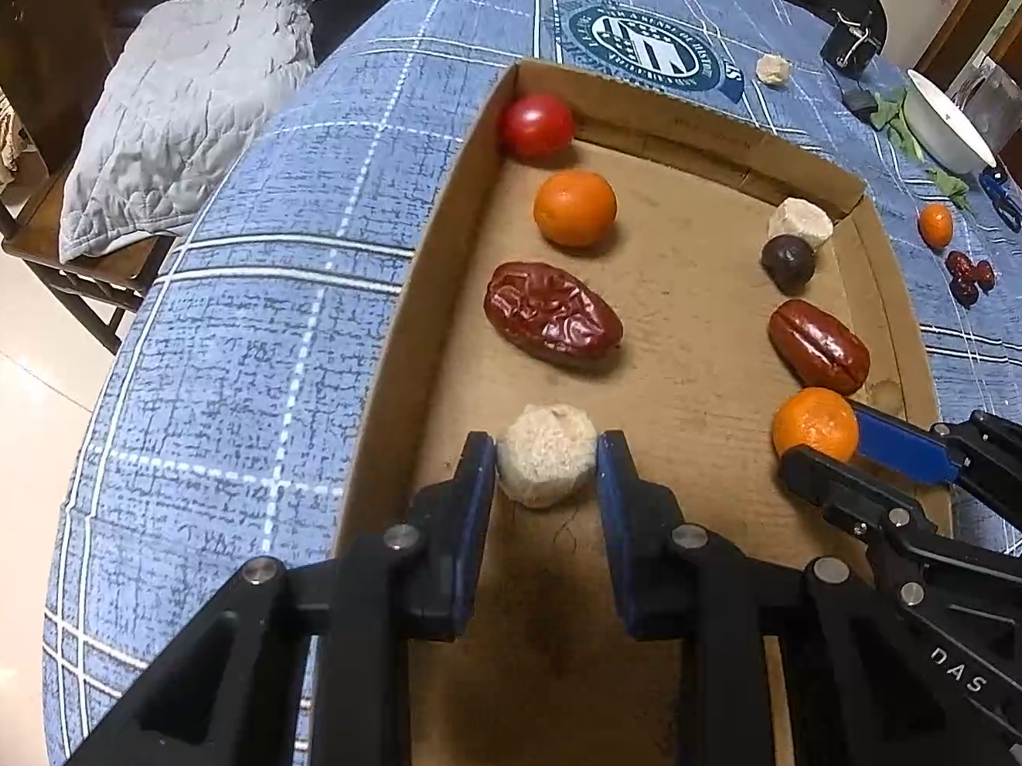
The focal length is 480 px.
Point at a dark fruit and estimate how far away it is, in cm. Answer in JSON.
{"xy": [788, 259], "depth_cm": 18.7}
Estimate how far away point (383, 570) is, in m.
0.07
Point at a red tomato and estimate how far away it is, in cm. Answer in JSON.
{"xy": [539, 126], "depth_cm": 18.7}
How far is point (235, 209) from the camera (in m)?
0.16
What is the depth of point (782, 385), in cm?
17.3
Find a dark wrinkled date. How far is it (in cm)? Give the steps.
Position in the image: (539, 308)
Edge pixels: (491, 278), (611, 350)
Size in the image = sqrt((611 - 491)**2 + (350 - 278)**2) = 140 px
Physical size ~ 4.2 cm
Depth = focal length * physical size / size in the image = 480 * 4.2 / 140 = 14.4 cm
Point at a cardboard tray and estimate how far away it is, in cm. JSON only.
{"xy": [547, 702], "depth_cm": 10.3}
